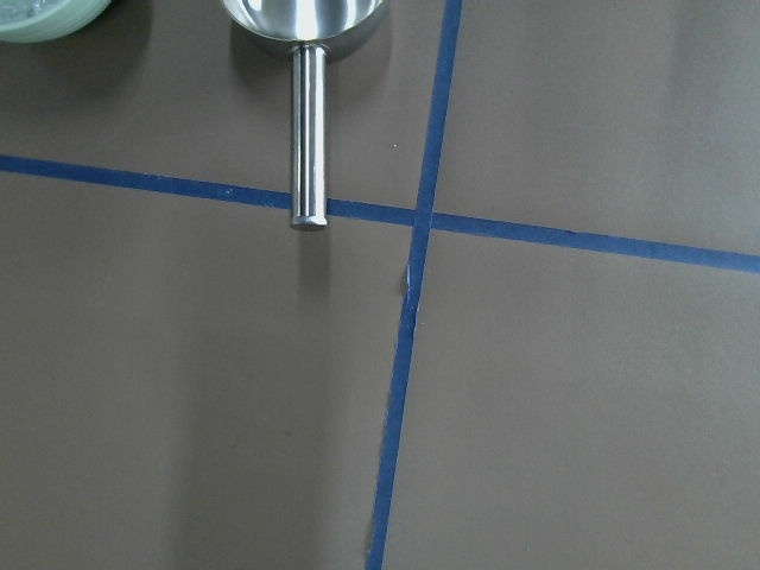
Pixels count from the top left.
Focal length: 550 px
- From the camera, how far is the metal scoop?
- ~12.0 inches
